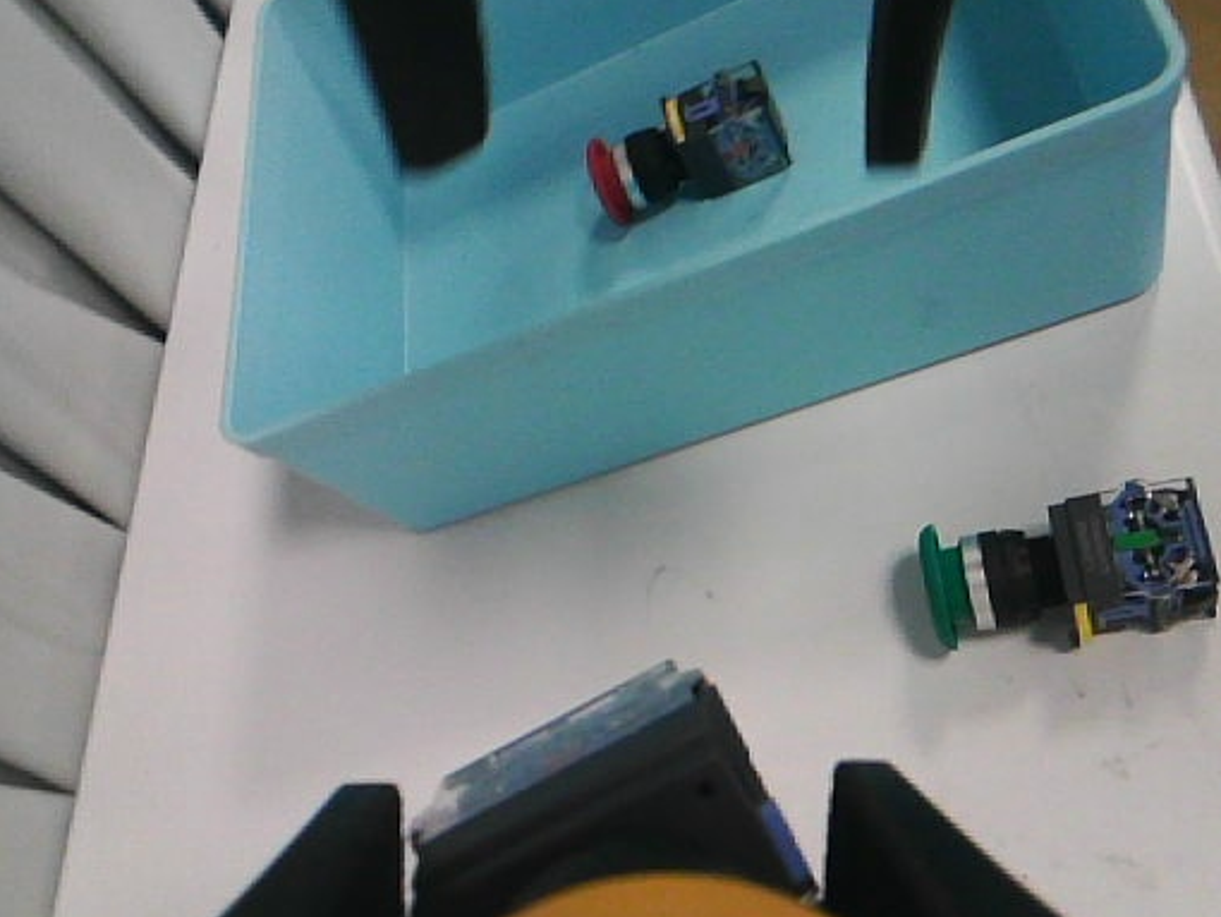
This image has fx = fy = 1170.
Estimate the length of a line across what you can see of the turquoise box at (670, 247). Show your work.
Physical size: about 31.5 cm
Edge pixels: (243, 247), (1162, 247)
Apparent size = 1162 - 243 = 919 px
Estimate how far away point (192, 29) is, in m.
0.647
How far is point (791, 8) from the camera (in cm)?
50.7
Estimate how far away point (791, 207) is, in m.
0.458
